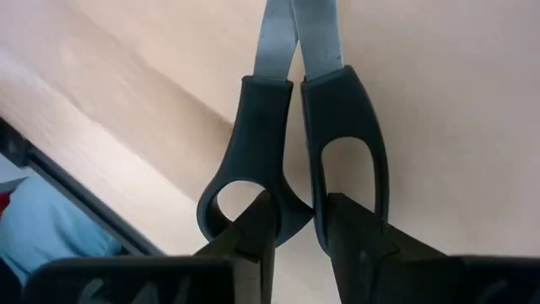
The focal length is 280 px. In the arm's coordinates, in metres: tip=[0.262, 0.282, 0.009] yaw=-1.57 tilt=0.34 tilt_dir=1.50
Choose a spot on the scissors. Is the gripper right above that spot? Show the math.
Scissors: at (300, 20)
Going straight down, the gripper lands at: (298, 200)
Offset right in the picture ~ 0.000 m
Offset up in the picture ~ 0.063 m
Picture right, in the arm's axes = (cos(yaw), sin(yaw)) = (cos(-1.57), sin(-1.57)) = (0.001, -1.000)
Picture up, in the arm's axes = (-sin(yaw), cos(yaw)) = (1.000, 0.001)
Move = offset right * picture right + offset up * picture up = 0.000 * (0.001, -1.000) + 0.063 * (1.000, 0.001) = (0.063, 0.000) m
New position = tip + move = (0.262, 0.282) + (0.063, 0.000) = (0.325, 0.282) m
Length of the move = sqrt(0.063**2 + 0.000**2) = 0.063 m
Lined up (within 0.02 m)? 0.063 >= 0.02, so no
